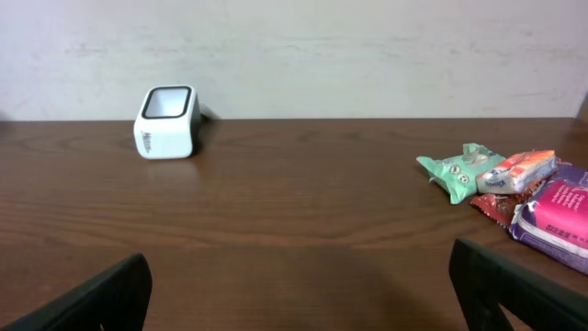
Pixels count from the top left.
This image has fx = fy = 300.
[request] To get my fingers lined up with the teal packet at x=454, y=171, which way and how far do I move sideways?
[reply] right by 20.8 cm
[request] what's the forward distance to the teal packet at x=454, y=171 from the fingertips along the gripper's pointing direction
[reply] 27.3 cm
